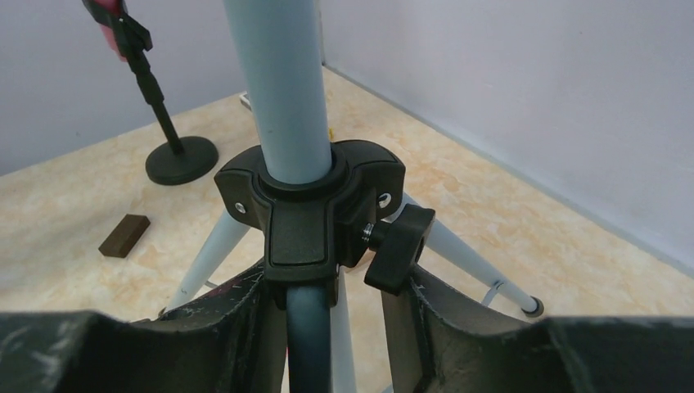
[request] As seen in the photo, which lies farther from the camera: point (500, 33) or point (398, 254)?
[reply] point (500, 33)
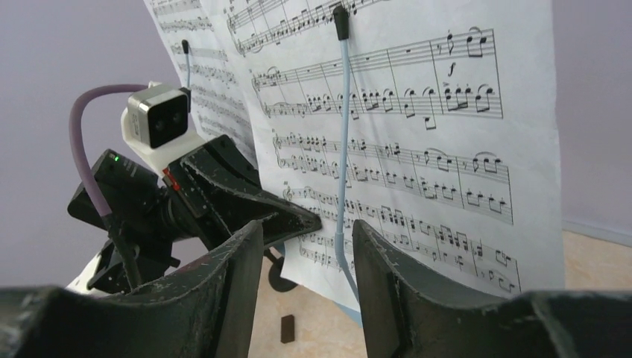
[request] As seen in the photo, which lies farther from the camera: point (222, 207) or point (539, 232)?
[reply] point (222, 207)
